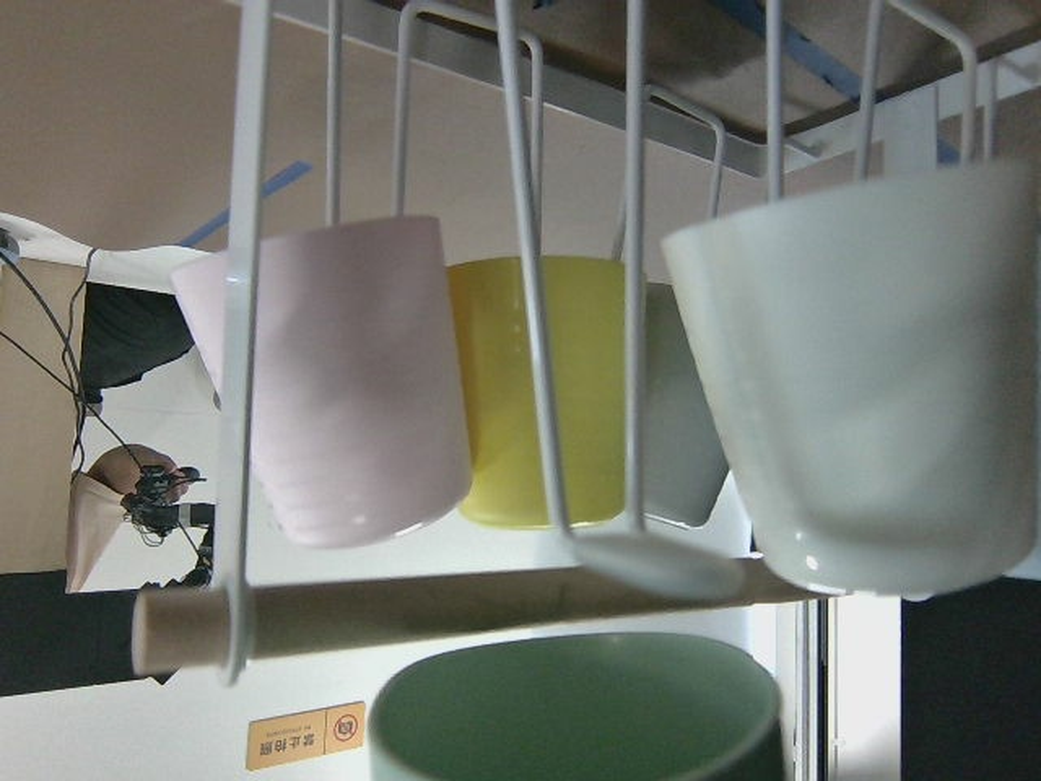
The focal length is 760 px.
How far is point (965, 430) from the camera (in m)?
0.140
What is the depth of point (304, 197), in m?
0.405
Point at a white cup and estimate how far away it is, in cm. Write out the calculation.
Location: (861, 373)
Opposite edges: (843, 186), (918, 596)
Apparent span = sqrt((918 - 843)^2 + (596 - 186)^2) = 417 px
Actual span: about 8.1 cm
Depth = focal length * actual span / apparent span = 760 * 8.1 / 417 = 14.8 cm
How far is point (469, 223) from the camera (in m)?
0.441
